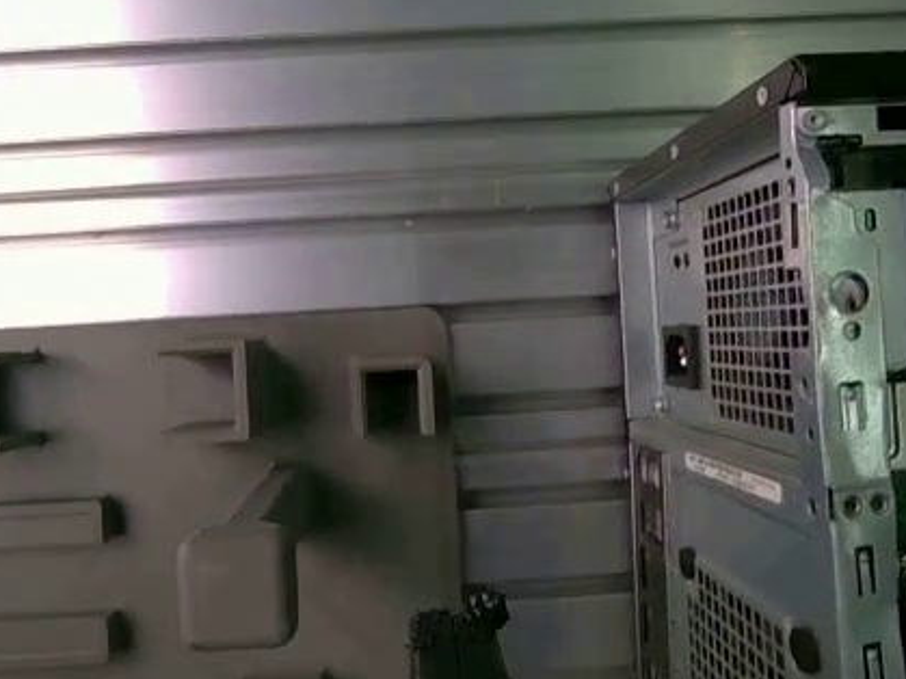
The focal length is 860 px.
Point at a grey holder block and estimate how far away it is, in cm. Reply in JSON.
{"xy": [236, 569], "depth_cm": 21.8}
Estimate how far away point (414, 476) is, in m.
0.359
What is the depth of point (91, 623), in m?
0.344
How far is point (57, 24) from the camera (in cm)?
36.8
